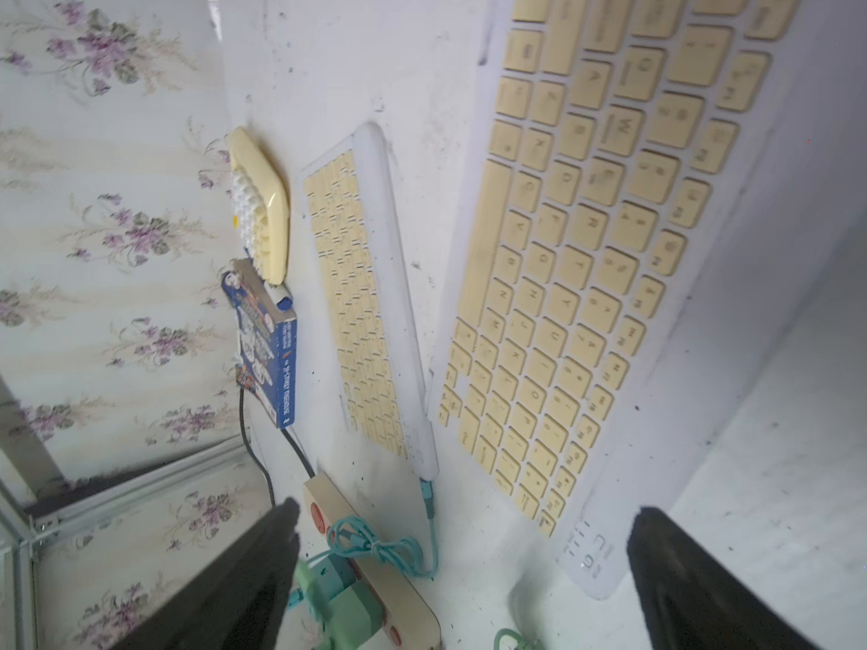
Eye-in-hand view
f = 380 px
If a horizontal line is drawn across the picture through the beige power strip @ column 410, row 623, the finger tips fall above it.
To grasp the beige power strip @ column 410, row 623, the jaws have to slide left.
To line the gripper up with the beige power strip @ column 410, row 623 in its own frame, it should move 4.5 cm to the left and 30.5 cm down.
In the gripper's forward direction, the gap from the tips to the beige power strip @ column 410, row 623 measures 12.7 cm.
